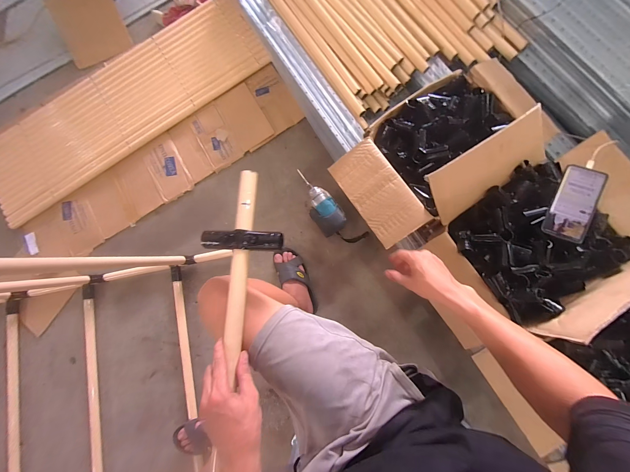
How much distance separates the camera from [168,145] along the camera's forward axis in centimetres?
104.6

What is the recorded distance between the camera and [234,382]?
1.266 ft

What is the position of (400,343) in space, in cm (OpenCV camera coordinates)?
(27.8, 35.2, 87.4)

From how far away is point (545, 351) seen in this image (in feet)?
1.147

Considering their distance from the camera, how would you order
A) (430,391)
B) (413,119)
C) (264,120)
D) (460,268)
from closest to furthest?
(430,391)
(460,268)
(413,119)
(264,120)

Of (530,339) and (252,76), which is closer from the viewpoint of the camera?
(530,339)

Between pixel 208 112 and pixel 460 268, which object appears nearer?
pixel 460 268

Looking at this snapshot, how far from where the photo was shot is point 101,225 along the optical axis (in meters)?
1.020

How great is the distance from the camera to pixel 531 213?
590mm

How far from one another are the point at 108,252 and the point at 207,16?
986 millimetres

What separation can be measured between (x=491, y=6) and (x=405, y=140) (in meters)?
0.529

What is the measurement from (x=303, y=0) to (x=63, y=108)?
39.91 inches

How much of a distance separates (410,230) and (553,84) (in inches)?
26.16

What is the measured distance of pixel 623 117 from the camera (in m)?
0.700

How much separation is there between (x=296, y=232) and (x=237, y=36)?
0.790 metres

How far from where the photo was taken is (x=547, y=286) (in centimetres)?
57.5

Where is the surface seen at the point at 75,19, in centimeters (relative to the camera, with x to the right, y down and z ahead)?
(-96.3, -87.3, 108.2)

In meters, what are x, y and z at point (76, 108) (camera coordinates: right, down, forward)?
(-0.945, -0.506, 1.067)

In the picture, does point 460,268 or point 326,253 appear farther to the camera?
point 326,253

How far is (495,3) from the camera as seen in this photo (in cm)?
77.9

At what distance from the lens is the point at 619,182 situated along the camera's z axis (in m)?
0.621

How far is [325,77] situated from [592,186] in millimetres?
747

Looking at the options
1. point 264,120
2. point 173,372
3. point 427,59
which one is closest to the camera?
point 427,59
